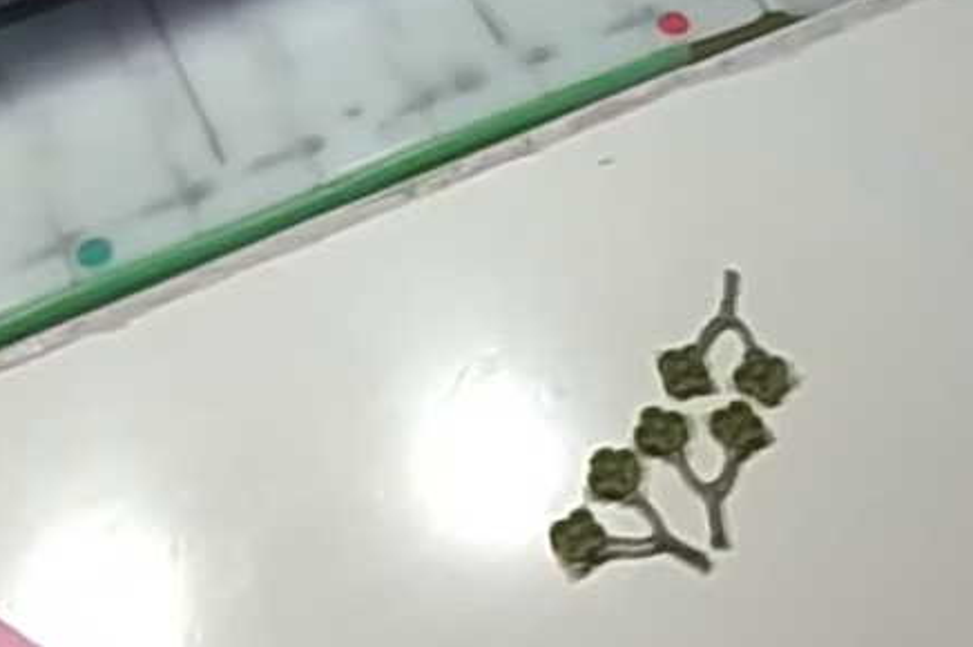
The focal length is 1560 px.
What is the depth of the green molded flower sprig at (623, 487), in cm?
39.9
